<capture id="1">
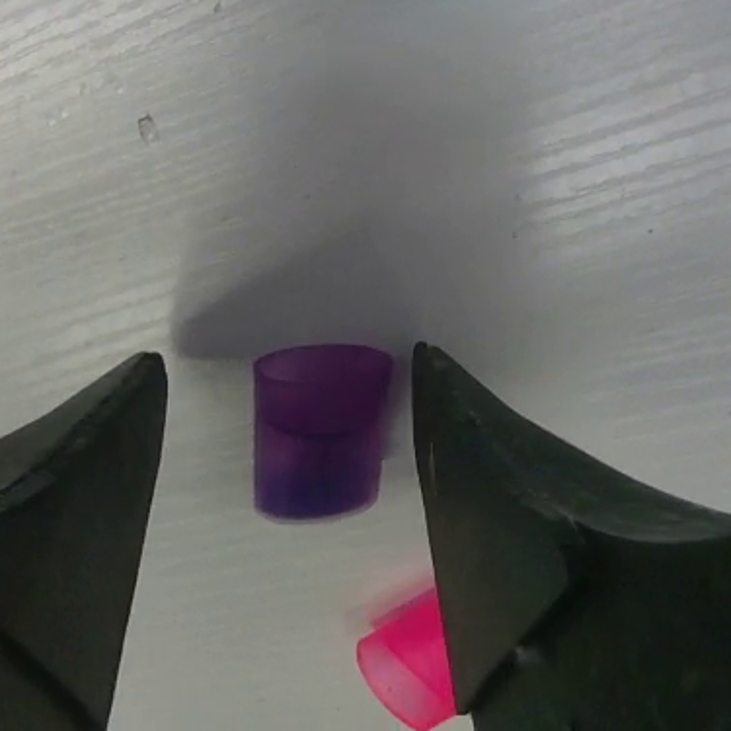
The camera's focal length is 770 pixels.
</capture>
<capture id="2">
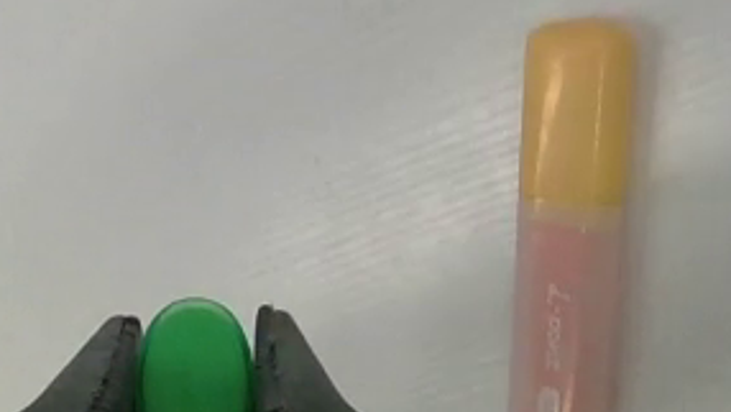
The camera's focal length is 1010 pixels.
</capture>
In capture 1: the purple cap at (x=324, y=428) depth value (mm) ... 137
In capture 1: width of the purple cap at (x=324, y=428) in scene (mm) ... 25
